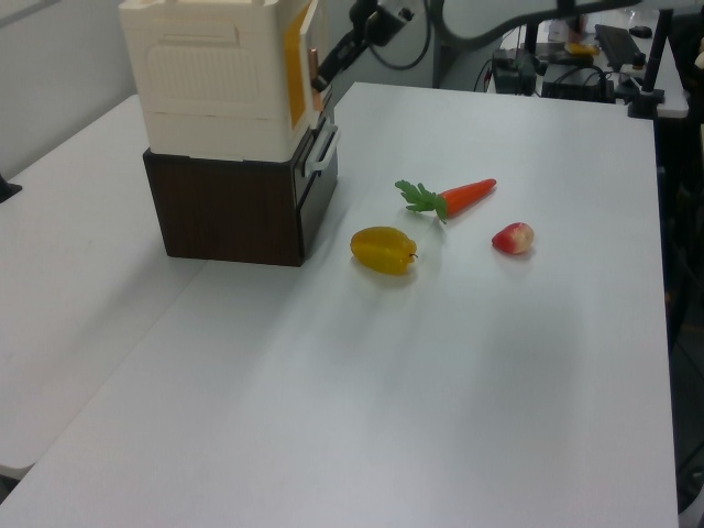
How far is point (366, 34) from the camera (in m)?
0.973
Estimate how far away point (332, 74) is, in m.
1.013
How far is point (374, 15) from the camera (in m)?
0.955
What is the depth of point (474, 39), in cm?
84.1
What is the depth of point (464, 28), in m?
0.831
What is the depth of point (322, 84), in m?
1.053
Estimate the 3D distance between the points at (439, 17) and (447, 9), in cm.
1.7
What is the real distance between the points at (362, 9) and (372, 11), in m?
0.017
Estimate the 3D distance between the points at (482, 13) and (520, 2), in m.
0.047
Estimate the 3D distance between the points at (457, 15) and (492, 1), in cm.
4.4
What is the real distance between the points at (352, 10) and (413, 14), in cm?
9.2
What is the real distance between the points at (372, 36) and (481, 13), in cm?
20.4
